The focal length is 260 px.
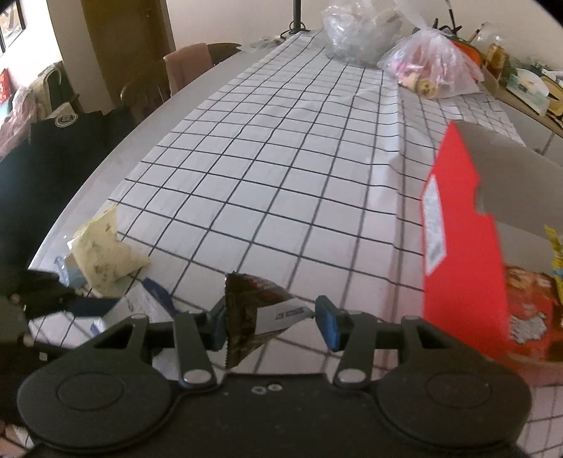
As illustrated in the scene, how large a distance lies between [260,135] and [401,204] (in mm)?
208

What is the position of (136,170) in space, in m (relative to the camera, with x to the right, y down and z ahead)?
(-0.197, -0.097, 0.322)

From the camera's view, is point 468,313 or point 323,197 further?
point 323,197

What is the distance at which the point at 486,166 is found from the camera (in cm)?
19.8

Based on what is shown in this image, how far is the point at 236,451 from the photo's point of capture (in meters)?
0.035

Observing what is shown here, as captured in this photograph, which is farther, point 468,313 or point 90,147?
point 90,147

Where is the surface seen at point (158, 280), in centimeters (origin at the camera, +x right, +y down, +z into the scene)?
(-11.0, 3.8, 22.4)

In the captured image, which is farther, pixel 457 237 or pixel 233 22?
pixel 233 22

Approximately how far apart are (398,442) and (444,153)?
0.236 m

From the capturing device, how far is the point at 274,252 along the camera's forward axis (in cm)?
23.6

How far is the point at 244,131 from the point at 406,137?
23.6 centimetres

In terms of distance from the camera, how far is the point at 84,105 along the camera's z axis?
1352 millimetres

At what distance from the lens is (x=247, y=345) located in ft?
0.398

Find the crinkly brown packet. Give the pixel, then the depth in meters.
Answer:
[253, 309], 0.121 meters

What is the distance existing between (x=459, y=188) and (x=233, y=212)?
0.210 metres

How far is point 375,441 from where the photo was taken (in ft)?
0.117

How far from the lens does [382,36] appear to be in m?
0.442

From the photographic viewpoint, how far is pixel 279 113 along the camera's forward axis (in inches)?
15.03
